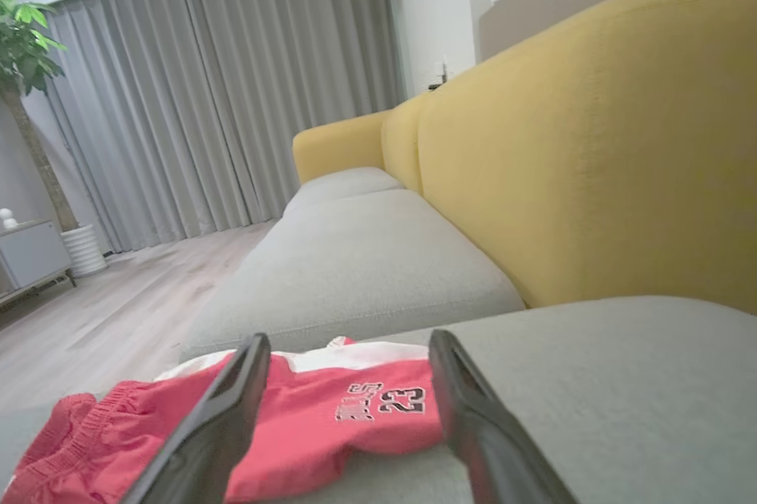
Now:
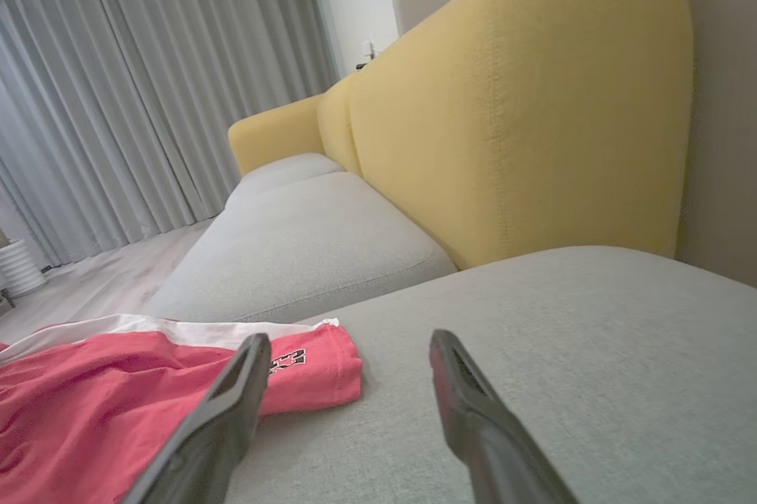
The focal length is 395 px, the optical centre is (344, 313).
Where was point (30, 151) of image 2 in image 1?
[107, 143]
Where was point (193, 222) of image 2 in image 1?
[249, 223]
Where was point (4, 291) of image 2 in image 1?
[68, 270]
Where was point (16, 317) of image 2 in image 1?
[76, 296]
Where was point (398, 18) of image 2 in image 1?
[477, 43]
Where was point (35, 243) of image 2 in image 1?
[101, 229]
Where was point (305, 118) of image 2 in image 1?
[370, 132]
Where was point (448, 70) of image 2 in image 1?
[540, 101]
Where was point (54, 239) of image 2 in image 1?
[118, 227]
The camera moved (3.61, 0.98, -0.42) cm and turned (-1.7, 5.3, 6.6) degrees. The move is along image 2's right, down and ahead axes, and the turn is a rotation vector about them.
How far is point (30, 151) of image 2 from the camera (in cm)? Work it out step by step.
In image 1: (107, 143)
Lens distortion: too large to triangulate
Estimated depth ~ 314.7 cm
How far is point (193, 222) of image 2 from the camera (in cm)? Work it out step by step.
In image 1: (249, 223)
Lens distortion: small
Corrected for the turn = (249, 223) rotated by (1.7, -5.3, -6.6) degrees = (198, 222)
Shift in x = 198 - 193 = 5 px, too small to triangulate
Estimated depth ~ 356.2 cm
